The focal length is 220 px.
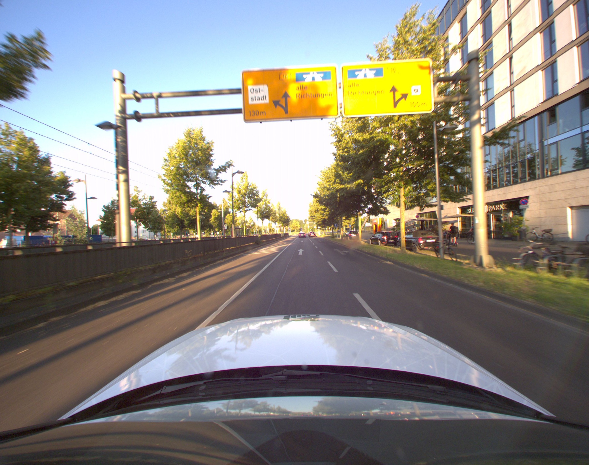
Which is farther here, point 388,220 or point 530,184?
point 388,220

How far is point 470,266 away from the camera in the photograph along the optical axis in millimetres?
7605

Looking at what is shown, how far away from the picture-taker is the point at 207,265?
10.8 metres

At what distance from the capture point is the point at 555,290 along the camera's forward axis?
4667mm

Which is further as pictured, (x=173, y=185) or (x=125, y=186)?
(x=173, y=185)

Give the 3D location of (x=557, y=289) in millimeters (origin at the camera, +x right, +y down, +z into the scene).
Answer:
(5496, 1231, 4679)

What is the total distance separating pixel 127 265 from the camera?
22.6ft

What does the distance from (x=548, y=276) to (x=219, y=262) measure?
12.8 meters

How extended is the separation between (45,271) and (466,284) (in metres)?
9.96

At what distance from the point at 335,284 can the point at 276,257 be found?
8059 mm

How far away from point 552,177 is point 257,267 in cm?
2251

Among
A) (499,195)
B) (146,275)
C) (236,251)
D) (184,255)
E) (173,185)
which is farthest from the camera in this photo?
(499,195)

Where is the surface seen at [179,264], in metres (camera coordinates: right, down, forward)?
(-5.11, 1.42, 9.43)

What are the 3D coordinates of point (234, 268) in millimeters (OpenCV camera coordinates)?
(-2919, 1682, 10034)

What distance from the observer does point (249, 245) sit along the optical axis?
2192cm

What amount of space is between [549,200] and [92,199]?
118 feet

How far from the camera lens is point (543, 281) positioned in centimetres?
549

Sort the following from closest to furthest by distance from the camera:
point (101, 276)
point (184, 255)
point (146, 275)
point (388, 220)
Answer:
point (101, 276)
point (146, 275)
point (184, 255)
point (388, 220)

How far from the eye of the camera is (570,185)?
50.5 ft

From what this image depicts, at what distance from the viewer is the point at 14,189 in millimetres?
12865

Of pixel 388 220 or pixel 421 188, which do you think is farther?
pixel 388 220

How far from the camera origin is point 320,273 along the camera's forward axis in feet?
27.6

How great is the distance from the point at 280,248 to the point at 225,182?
10.8 meters
